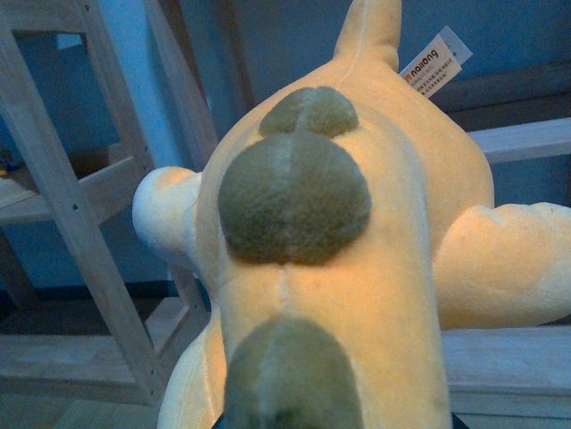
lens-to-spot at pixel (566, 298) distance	11 centimetres
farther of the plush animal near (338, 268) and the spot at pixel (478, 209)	The spot at pixel (478, 209)
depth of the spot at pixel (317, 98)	8 centimetres
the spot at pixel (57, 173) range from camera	52 centimetres
